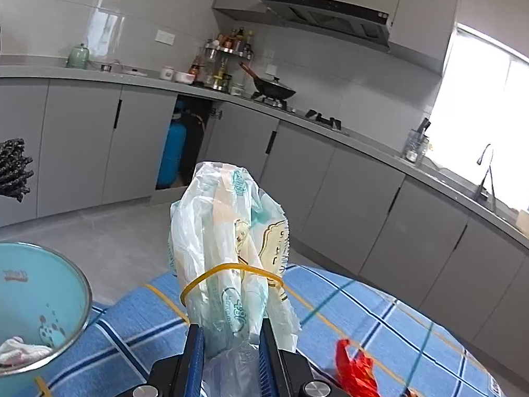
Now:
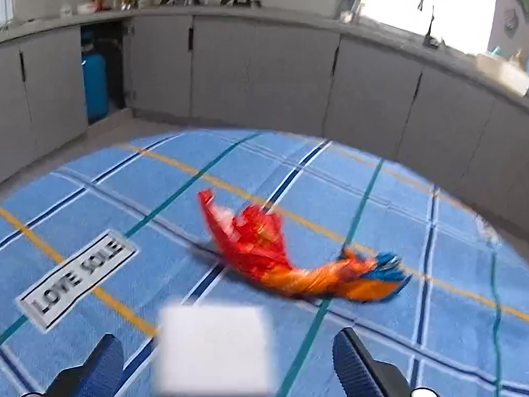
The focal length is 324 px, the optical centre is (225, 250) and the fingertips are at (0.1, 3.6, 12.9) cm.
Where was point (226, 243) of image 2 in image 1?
[347, 377]
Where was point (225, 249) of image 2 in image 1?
[344, 379]
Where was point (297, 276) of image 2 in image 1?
out of view
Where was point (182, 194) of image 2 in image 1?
[304, 326]
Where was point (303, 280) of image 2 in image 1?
out of view
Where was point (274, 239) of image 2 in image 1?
[373, 379]
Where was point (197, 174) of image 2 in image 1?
[313, 311]
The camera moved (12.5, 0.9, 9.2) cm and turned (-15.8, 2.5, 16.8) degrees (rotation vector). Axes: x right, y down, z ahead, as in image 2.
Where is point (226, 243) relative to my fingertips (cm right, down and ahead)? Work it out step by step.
Match in image 1: (347, 377)
Lens distortion: too large to triangulate
Estimated depth ≈ 21.6 cm
Right of the camera = (x - centre x) × depth / focal length = (226 - 225) × 21.6 / 324 = 0.1 cm
Down from the camera = (y - centre y) × depth / focal length = (243 - 250) × 21.6 / 324 = -0.5 cm
Offset = (right, down, depth) - fingertips = (0.1, -0.5, 21.6) - (0.1, 3.6, 12.9) = (0.0, -4.1, 8.7) cm
If I closed now, would that point be between the fingertips? no
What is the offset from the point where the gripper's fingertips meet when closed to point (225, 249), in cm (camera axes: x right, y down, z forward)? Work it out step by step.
Match in image 1: (344, 379)
Lens distortion: too large to triangulate
Estimated depth ≈ 21.9 cm
Right of the camera = (x - centre x) × depth / focal length = (225 - 225) × 21.9 / 324 = 0.0 cm
Down from the camera = (y - centre y) × depth / focal length = (249 - 250) × 21.9 / 324 = -0.1 cm
Offset = (right, down, depth) - fingertips = (0.0, -0.1, 21.9) - (0.1, 3.6, 12.9) = (-0.1, -3.7, 9.0) cm
If I closed now, would that point be between the fingertips? no
